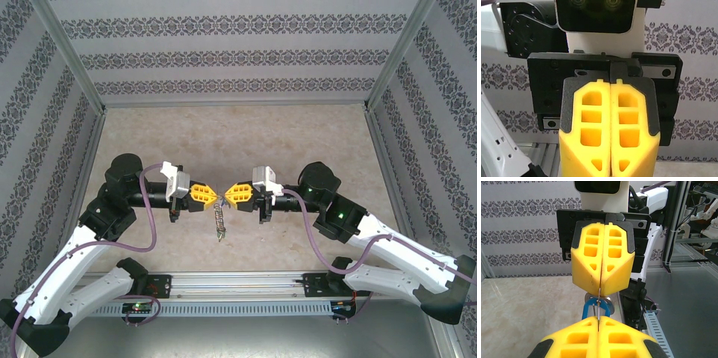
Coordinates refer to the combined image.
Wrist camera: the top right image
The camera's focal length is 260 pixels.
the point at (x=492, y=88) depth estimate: 0.708 m
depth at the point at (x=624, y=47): 0.184 m
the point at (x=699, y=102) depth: 0.739 m
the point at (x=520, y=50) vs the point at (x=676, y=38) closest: the point at (x=520, y=50)
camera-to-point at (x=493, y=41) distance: 0.313 m
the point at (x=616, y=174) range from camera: 0.108 m
